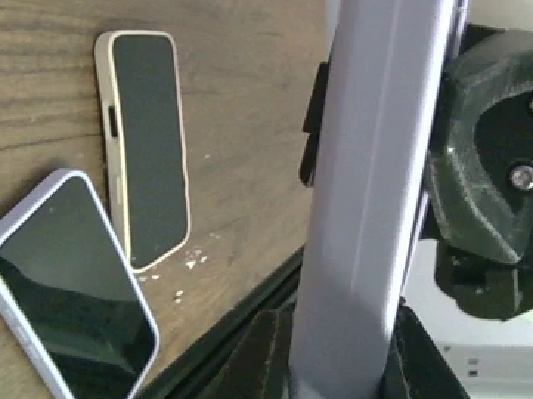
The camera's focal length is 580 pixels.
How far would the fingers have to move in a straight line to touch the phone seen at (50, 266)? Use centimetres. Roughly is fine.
Estimated at 24cm.
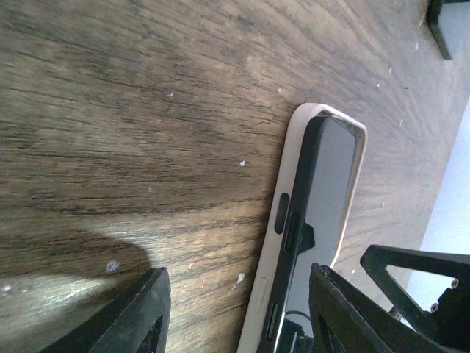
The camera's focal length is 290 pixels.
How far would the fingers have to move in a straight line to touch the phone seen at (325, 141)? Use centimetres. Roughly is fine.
Estimated at 7cm.
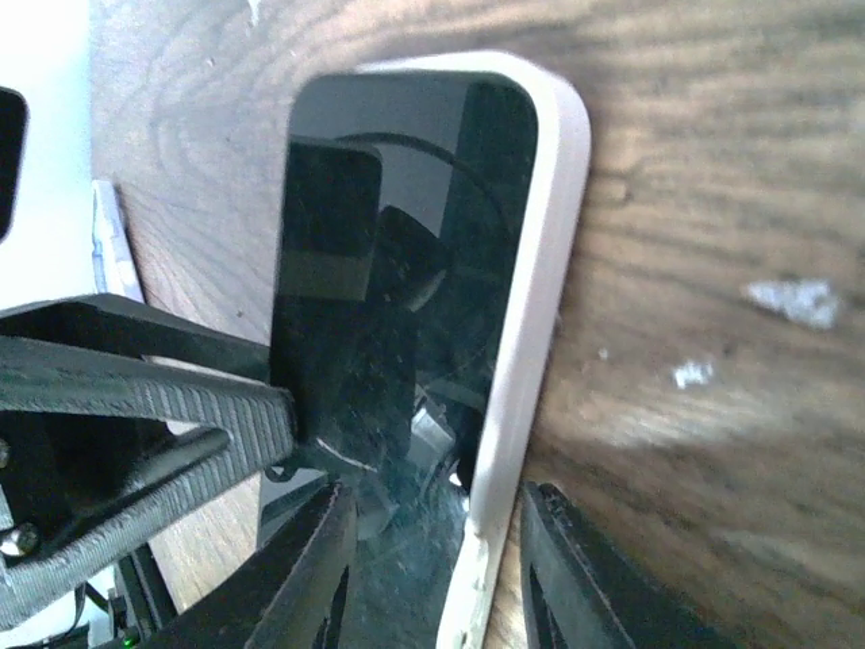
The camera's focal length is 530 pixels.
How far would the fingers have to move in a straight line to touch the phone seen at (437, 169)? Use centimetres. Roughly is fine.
Estimated at 6cm.
